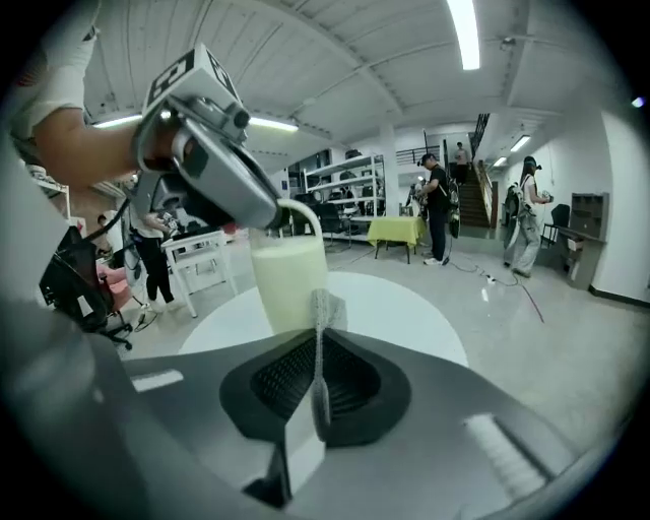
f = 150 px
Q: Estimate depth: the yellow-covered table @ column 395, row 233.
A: 2.09 m
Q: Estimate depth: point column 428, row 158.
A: 1.85 m
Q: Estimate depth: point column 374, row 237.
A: 2.37 m
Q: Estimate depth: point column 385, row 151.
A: 2.88 m
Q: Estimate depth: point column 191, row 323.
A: 1.16 m
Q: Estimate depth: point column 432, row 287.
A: 1.44 m
